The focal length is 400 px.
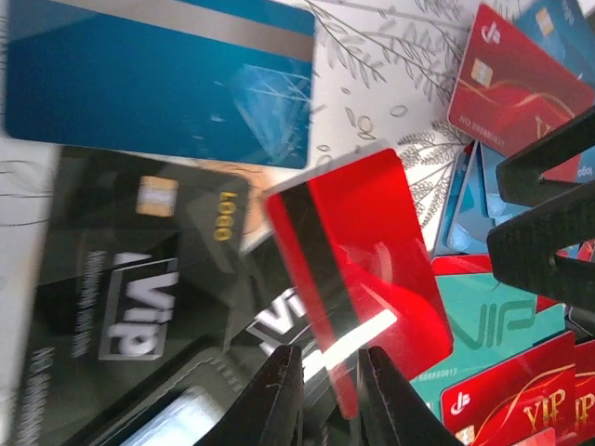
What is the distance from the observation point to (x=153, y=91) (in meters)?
0.119

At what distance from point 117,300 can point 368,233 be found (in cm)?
8.4

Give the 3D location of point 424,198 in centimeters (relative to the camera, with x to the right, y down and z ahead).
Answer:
(5.1, -1.0, 15.9)

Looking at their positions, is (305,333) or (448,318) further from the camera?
(448,318)

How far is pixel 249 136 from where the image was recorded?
130 mm

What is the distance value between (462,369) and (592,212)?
0.108 m

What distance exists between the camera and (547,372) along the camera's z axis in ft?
0.621

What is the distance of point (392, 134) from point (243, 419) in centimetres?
11.9

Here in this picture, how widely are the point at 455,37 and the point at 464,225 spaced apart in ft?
0.256

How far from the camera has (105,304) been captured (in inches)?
4.59

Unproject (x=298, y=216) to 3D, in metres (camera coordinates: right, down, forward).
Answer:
(0.001, -0.002, 0.136)

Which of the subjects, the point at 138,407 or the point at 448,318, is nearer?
the point at 138,407

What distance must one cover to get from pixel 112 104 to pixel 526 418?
0.720 ft

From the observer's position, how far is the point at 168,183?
0.121 m

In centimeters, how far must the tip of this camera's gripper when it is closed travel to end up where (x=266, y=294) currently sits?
4.5

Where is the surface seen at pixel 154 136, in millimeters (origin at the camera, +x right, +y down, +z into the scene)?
(-41, -25, 119)

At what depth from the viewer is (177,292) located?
0.123 m

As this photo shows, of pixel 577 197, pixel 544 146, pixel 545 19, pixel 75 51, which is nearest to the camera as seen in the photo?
pixel 577 197

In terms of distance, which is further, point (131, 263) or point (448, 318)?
point (448, 318)

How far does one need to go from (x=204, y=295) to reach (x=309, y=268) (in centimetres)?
3.6

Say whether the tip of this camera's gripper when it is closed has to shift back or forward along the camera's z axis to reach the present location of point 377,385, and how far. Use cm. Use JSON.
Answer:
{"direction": "back", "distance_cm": 2.4}

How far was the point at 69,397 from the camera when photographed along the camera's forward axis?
11.5 cm

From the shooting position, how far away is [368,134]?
0.485 feet

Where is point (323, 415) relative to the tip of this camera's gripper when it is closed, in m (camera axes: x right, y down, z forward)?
(0.001, 0.036, 0.050)

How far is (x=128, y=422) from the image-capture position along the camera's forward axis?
11.8 centimetres

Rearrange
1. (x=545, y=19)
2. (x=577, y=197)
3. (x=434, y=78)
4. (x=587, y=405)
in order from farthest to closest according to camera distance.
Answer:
(x=587, y=405)
(x=545, y=19)
(x=434, y=78)
(x=577, y=197)

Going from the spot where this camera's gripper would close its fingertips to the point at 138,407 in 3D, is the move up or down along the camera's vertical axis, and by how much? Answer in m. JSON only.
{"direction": "down", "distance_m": 0.020}
